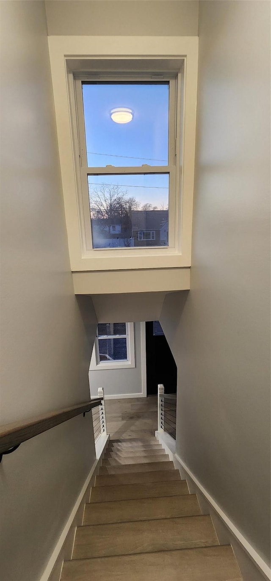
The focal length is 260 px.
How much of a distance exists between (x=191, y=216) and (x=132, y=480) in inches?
91.7

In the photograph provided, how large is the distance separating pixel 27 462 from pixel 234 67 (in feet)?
5.88

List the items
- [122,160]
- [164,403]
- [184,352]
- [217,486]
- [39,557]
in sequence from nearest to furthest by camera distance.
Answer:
[39,557]
[217,486]
[122,160]
[184,352]
[164,403]

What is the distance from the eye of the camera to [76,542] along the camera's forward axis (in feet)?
4.88

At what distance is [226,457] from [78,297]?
1.46 meters

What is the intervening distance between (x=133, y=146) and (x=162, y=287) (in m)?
1.10

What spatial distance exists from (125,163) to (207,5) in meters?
0.94

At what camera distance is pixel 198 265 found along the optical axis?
1764 millimetres

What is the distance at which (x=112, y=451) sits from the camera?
372cm

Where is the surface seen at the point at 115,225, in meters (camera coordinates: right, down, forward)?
(-0.17, -0.54, 2.14)

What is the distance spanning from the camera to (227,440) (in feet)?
4.42

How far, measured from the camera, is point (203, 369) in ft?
5.74

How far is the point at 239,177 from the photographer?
3.46 ft

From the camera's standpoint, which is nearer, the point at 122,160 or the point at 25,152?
the point at 25,152

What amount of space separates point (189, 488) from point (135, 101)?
9.88 feet

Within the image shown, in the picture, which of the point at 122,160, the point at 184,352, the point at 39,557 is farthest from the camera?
the point at 184,352

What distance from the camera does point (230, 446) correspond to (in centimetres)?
131

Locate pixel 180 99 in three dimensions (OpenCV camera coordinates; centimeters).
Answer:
(31, -131, 178)

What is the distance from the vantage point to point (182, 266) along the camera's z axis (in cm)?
200

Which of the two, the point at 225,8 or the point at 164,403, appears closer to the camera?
the point at 225,8

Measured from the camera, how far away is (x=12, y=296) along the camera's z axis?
93 cm

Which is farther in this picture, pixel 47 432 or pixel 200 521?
pixel 200 521

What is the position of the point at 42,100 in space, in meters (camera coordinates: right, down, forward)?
(-0.49, -1.00, 1.37)
